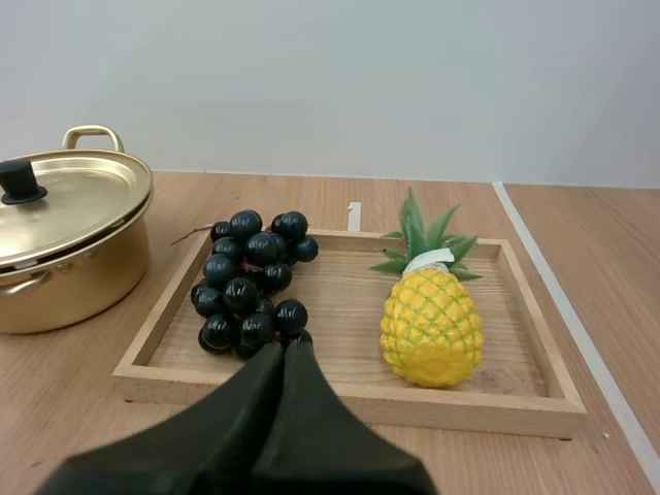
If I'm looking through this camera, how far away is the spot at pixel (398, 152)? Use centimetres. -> 45.6 cm
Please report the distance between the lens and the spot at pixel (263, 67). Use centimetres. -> 41.3 cm
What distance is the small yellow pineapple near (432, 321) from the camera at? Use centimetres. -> 20.8 cm
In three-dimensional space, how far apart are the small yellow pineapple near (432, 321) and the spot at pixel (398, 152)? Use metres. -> 0.291 m
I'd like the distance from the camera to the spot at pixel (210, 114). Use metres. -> 0.449 m
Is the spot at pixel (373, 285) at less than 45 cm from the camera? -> yes
